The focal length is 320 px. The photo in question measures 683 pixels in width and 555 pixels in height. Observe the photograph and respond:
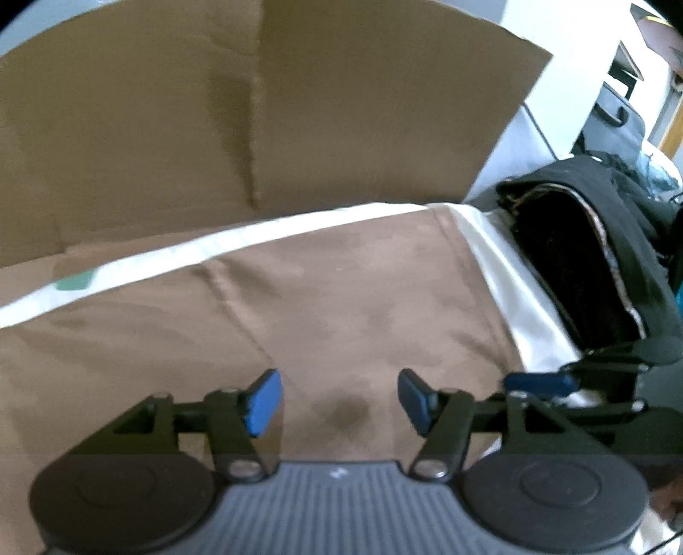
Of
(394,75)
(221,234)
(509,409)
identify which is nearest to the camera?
(509,409)

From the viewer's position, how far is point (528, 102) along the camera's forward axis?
0.246 metres

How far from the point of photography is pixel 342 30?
5.57 inches

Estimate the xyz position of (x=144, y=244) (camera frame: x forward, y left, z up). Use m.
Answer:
(0.238, 0.172, 0.044)

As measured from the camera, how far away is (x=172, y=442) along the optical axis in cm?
6.2

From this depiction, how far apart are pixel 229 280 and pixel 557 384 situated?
22.7 cm

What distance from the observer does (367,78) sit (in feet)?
0.577

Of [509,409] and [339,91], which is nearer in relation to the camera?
[509,409]

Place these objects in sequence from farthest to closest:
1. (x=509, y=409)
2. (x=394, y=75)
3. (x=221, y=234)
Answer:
(x=221, y=234) → (x=394, y=75) → (x=509, y=409)

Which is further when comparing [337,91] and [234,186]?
[234,186]

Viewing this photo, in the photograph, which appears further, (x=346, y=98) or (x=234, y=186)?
(x=234, y=186)

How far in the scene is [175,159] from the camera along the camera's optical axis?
20.5cm

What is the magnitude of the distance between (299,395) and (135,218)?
20.9cm

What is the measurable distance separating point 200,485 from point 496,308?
235 millimetres

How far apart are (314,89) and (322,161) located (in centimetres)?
6.5

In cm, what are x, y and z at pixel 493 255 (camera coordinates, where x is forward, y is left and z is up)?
(23.8, -13.0, 3.1)

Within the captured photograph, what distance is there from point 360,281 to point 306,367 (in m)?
0.073

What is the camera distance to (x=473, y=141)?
9.36 inches

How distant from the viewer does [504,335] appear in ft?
0.694

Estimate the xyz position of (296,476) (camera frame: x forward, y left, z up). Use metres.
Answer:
(0.054, 0.008, -0.036)

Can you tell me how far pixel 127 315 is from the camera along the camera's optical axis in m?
0.180

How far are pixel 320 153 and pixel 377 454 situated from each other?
21.3 cm

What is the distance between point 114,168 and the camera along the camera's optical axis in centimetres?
19.0
